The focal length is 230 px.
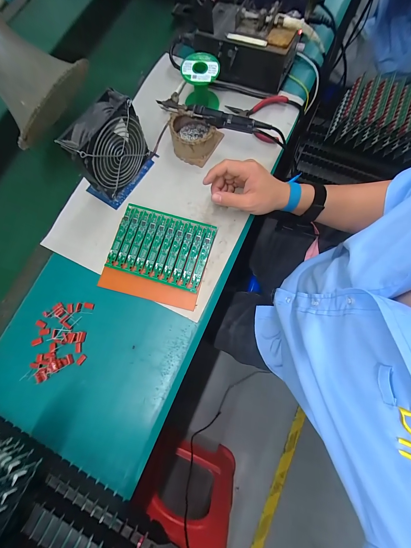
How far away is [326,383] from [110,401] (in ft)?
1.02

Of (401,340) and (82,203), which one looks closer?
(401,340)

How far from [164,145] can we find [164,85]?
6.44 inches

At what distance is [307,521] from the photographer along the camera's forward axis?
896mm

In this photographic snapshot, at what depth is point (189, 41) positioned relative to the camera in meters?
0.45

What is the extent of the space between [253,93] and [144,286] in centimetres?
44.6

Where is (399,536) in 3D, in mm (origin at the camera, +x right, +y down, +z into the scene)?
(132, 178, 155)

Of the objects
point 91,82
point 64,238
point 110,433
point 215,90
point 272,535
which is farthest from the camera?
point 272,535

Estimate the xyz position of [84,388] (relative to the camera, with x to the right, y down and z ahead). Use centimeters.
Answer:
(-19.2, 18.1, 36.1)

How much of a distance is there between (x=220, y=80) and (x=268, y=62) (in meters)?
0.10

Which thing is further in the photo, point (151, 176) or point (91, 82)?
point (91, 82)

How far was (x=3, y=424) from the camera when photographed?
0.34 metres

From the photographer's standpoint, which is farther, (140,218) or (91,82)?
(91,82)

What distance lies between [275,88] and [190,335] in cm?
51.5

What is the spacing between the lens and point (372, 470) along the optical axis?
0.610ft

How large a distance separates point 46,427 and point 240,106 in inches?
25.93

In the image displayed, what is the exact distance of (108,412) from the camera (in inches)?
13.87

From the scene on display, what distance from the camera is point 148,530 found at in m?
0.30

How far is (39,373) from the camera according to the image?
1.173 ft

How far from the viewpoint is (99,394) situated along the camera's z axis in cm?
35.9

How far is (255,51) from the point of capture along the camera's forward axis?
1.351 ft

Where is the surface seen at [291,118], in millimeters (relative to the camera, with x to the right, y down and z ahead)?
(174, -312, 459)

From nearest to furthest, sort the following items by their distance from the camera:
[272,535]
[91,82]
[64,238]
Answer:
[64,238] < [91,82] < [272,535]
